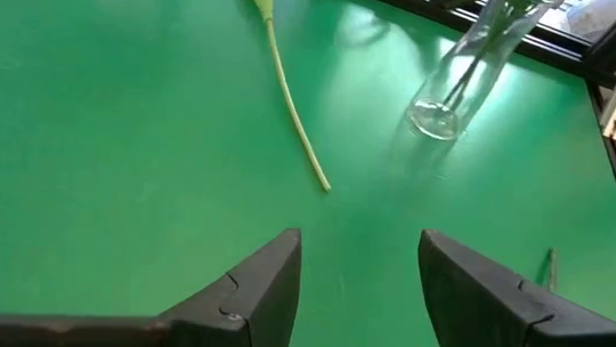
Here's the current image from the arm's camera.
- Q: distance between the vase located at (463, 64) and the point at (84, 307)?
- 323 millimetres
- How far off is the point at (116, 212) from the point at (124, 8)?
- 221 millimetres
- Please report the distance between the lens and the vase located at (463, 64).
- 312 millimetres
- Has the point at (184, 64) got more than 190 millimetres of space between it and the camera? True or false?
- true
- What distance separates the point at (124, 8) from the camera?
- 354 millimetres
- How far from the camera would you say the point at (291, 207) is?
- 270 millimetres
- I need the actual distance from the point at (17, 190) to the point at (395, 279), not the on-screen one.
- 250 millimetres
